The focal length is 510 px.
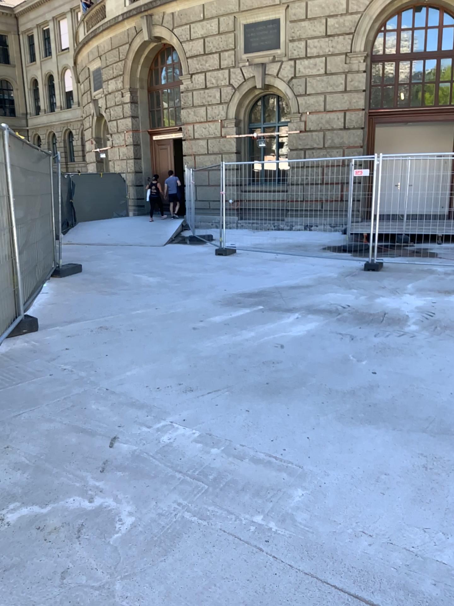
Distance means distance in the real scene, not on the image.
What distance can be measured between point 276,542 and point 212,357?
7.77 feet

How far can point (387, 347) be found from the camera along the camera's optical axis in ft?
14.7

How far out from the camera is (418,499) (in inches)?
90.7

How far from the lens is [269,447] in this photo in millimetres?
2771

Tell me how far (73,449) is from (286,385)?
5.17 ft

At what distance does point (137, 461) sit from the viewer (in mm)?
2623

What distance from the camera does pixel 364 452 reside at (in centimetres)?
271

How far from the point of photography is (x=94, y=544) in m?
2.02

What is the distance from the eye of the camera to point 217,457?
2.67 metres

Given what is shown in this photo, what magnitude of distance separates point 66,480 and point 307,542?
1.19 meters

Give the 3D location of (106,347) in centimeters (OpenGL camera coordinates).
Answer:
(-109, -42, -454)

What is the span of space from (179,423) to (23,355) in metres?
1.99

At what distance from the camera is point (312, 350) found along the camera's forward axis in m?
4.47

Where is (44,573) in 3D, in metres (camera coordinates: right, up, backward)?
(-0.68, -1.01, -1.88)

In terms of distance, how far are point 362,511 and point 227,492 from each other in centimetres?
61

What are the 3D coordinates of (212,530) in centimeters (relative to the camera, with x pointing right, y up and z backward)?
(-6, -94, -209)

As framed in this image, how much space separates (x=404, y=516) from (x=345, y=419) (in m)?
0.95

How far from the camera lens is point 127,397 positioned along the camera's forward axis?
345 centimetres
